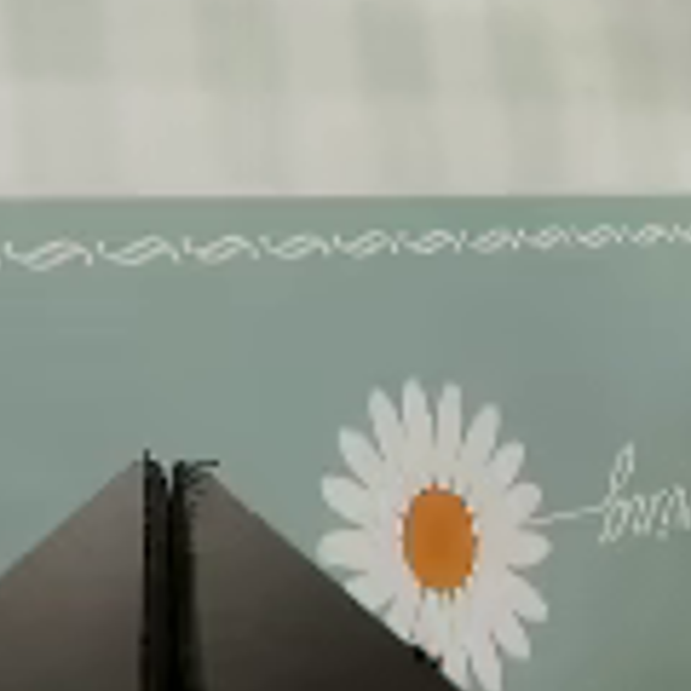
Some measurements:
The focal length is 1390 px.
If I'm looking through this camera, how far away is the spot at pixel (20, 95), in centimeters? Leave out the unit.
43.8
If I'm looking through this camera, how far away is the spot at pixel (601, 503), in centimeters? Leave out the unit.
59.6
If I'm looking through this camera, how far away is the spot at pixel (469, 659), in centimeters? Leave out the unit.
53.2
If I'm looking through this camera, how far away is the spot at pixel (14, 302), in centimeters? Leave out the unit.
42.6
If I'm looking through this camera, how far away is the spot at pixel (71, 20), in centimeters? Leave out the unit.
45.5
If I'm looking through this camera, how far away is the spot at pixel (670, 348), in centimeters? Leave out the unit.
64.4
